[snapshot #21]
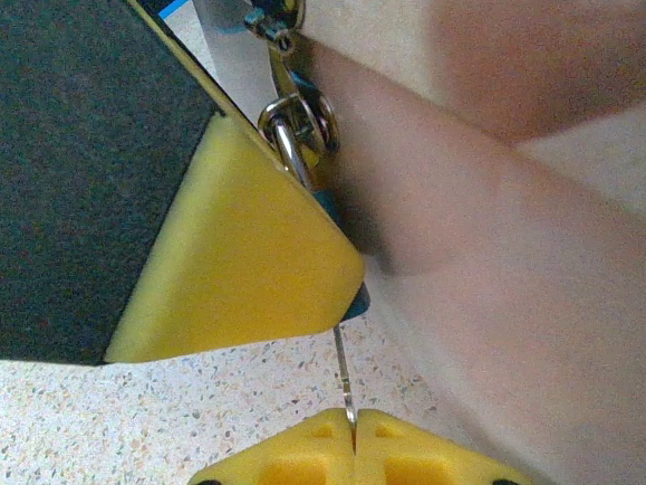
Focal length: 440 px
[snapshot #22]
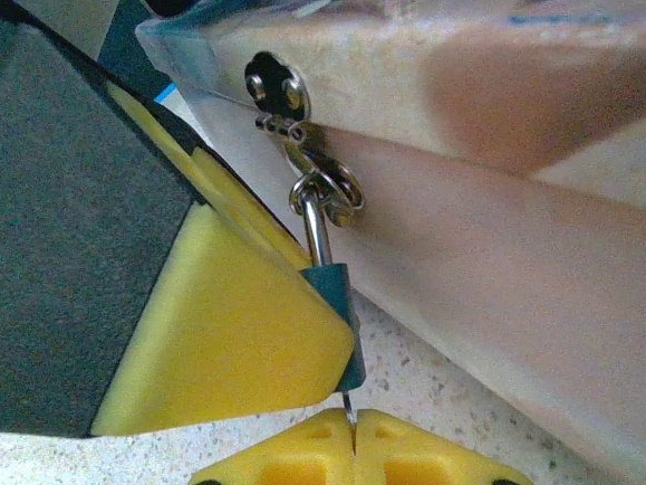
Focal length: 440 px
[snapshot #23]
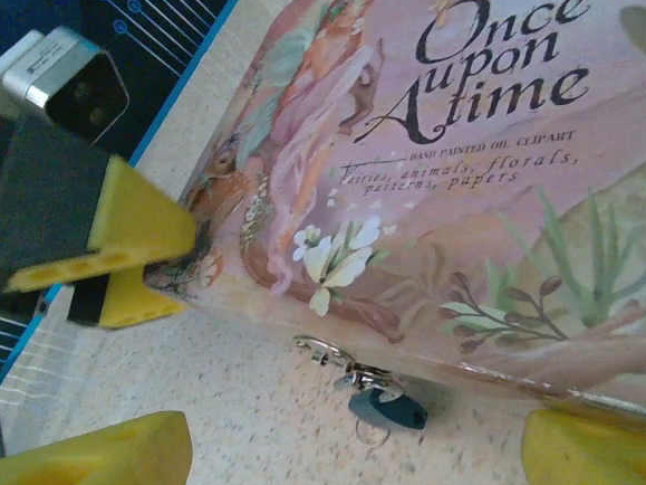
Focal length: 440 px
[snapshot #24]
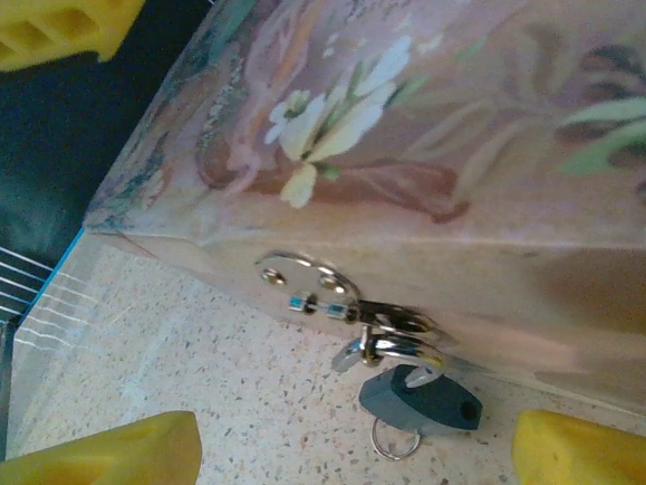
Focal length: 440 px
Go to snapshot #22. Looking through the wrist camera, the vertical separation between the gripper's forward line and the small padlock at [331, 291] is 31 millimetres up.
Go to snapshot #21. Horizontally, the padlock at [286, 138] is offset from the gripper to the left.
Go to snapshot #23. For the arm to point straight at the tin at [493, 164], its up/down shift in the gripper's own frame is 48 millimetres up.
